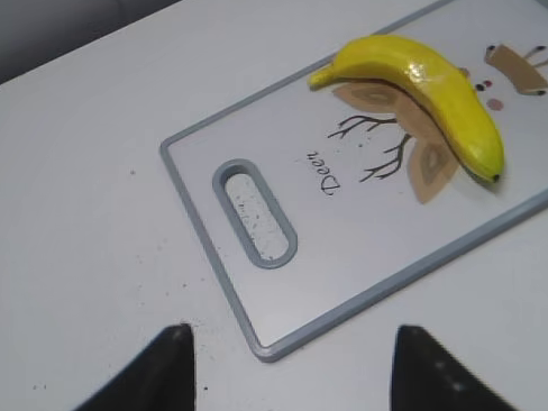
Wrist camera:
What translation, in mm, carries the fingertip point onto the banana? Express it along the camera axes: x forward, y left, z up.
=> [317, -87, 160]
